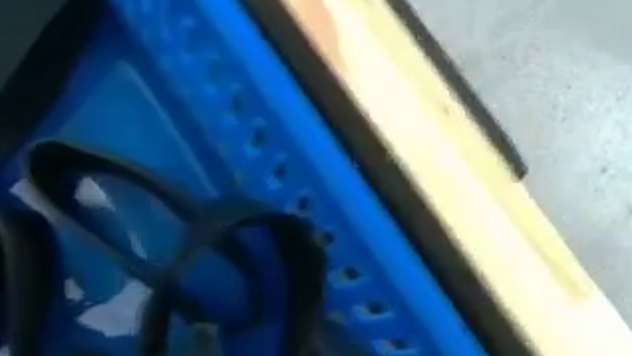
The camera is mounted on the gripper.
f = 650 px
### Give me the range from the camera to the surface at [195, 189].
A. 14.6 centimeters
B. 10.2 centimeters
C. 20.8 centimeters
A

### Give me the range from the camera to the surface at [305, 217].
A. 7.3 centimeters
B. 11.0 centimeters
B

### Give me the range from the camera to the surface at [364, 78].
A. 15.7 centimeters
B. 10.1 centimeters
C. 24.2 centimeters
A

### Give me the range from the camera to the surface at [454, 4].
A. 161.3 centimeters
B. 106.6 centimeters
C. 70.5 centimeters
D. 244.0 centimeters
B

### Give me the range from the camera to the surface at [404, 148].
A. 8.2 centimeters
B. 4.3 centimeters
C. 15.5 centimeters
C

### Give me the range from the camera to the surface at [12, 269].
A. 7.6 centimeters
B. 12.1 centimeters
B

